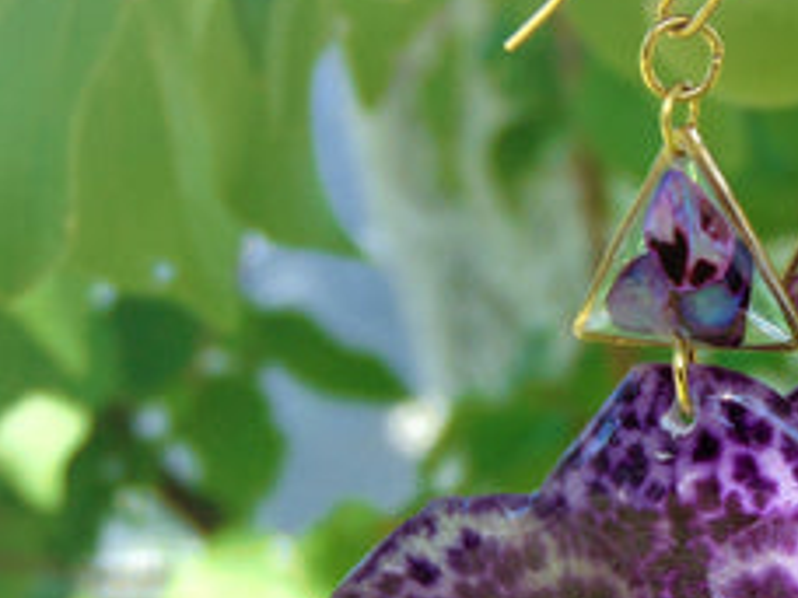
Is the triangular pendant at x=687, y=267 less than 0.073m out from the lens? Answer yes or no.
No

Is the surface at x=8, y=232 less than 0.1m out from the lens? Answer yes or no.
No

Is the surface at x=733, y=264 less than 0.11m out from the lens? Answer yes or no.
No

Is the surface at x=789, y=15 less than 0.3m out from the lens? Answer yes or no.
Yes

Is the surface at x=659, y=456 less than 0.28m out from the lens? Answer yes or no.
Yes

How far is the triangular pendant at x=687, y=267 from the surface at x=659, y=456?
~0.015m

